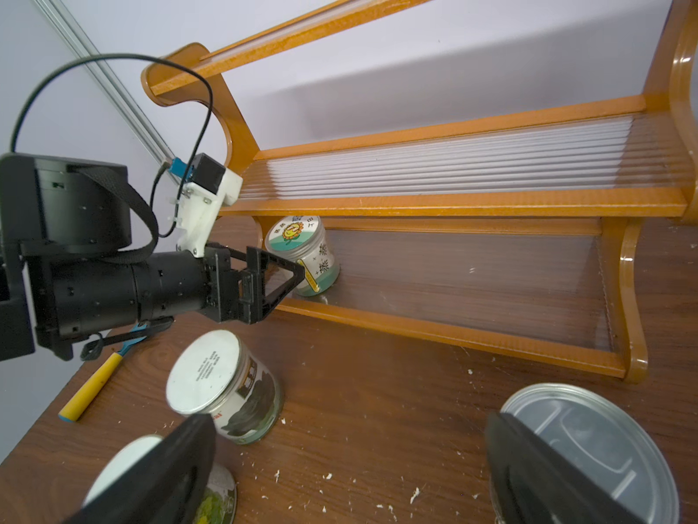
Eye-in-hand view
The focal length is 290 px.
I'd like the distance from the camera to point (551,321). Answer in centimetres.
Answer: 32.4 centimetres
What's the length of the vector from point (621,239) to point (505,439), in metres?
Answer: 0.308 metres
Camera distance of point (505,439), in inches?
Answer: 3.4 inches
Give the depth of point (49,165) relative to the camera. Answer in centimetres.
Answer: 18.6 centimetres
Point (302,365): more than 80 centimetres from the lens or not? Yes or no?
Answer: no
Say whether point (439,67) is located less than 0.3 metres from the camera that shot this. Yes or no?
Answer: no
